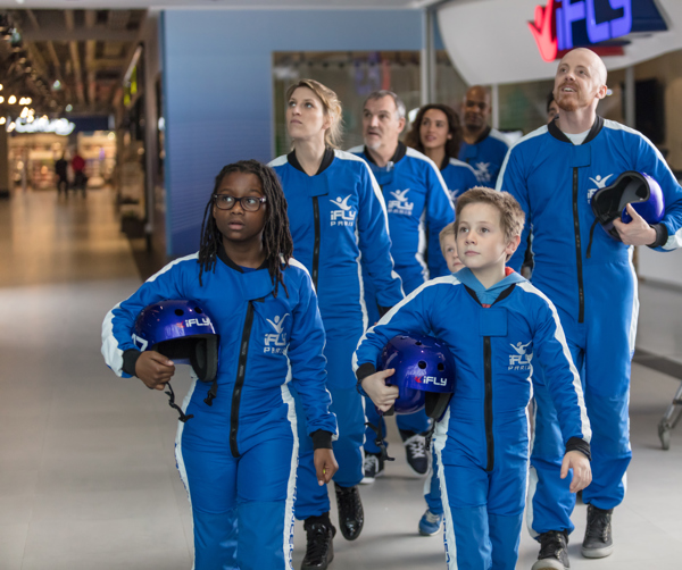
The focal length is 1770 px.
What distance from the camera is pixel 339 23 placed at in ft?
82.2

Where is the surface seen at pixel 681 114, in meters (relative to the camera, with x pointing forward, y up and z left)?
(19.09, 1.85, -3.67)

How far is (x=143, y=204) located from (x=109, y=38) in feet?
10.7

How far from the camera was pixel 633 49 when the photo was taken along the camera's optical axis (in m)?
17.8

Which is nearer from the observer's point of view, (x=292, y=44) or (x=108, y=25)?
(x=292, y=44)

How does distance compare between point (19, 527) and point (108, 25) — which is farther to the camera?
point (108, 25)

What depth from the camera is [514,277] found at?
5.29 metres

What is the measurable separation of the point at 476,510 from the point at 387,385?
44 centimetres

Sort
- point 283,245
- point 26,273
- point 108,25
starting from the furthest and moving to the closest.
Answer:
point 108,25 > point 26,273 > point 283,245

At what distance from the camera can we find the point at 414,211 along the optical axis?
28.7ft

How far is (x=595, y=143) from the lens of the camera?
6691 mm

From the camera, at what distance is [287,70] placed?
82.2 feet

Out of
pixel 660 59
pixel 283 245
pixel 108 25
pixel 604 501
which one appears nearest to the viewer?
pixel 283 245

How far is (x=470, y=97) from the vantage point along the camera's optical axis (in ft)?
36.0

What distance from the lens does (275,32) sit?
2480 centimetres

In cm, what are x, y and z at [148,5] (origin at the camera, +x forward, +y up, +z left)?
(2372, 376, 258)

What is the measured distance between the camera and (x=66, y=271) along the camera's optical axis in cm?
2441

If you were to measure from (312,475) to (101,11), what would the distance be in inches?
997

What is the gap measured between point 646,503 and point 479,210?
3.07 m

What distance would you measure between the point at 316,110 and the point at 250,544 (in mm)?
2489

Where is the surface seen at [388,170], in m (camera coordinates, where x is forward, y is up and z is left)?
(8.63, 0.56, -0.23)

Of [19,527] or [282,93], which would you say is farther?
[282,93]

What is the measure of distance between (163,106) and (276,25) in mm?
2021
